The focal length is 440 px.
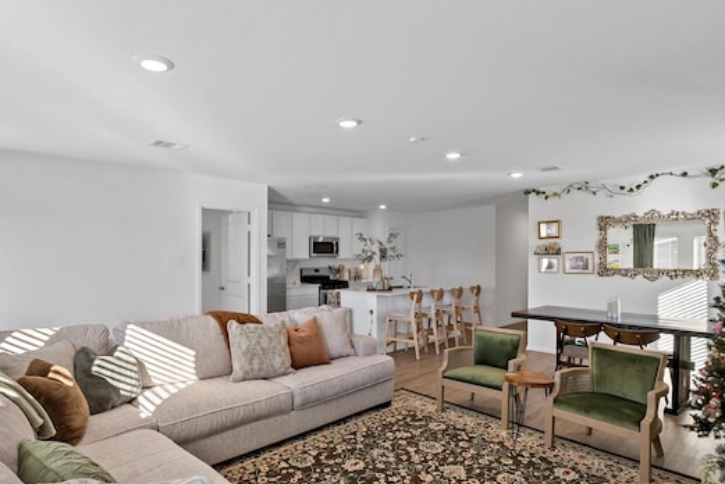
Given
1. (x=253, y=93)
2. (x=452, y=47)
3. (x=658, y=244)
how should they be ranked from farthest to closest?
(x=658, y=244), (x=253, y=93), (x=452, y=47)

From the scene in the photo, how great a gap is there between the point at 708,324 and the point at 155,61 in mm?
4594

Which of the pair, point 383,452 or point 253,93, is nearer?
point 253,93

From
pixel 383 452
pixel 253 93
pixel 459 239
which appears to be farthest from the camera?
pixel 459 239

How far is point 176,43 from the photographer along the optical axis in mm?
1915

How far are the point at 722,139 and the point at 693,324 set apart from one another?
160 centimetres

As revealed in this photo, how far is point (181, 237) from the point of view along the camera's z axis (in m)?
5.06

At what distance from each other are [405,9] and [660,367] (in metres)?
2.86

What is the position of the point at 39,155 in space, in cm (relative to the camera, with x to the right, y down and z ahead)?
(-308, -83, 402)

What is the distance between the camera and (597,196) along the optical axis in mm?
5855

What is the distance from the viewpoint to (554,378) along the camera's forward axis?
3334mm

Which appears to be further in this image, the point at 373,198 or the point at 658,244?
the point at 373,198

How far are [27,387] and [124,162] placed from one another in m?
2.83

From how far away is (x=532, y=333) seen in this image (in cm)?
651

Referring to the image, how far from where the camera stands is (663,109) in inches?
115

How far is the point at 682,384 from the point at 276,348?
356cm

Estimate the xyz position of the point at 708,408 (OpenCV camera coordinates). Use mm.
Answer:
(2348, 1134, 3155)

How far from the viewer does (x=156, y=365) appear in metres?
3.04

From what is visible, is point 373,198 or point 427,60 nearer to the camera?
point 427,60

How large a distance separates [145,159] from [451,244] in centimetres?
647

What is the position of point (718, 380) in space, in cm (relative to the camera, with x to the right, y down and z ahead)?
(238, 93, 312)

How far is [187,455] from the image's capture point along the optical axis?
2123mm

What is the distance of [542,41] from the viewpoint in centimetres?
198
